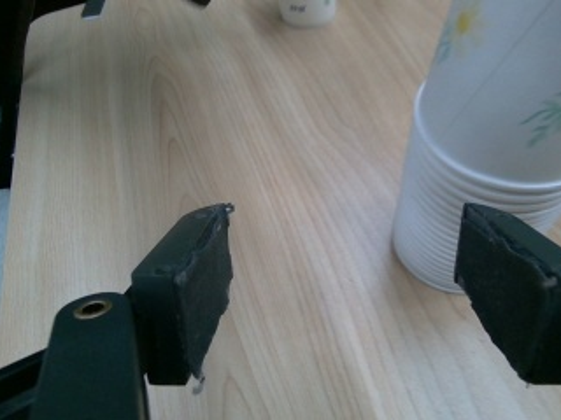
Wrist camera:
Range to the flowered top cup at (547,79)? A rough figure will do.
9 cm
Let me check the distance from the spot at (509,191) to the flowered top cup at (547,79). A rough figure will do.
4 cm
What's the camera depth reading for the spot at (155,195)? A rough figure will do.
28 cm
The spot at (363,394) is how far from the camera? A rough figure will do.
19 cm
